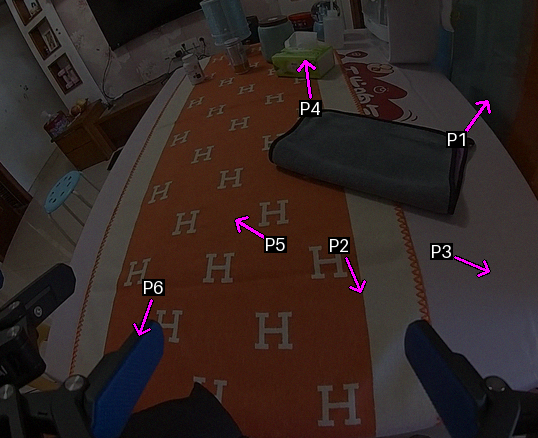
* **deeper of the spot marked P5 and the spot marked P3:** the spot marked P5
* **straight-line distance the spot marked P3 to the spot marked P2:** 0.175 m
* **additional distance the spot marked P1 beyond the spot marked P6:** 0.396 m
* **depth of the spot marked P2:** 0.316 m
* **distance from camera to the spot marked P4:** 0.630 m
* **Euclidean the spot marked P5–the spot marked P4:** 0.457 m
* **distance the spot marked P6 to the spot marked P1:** 0.766 m
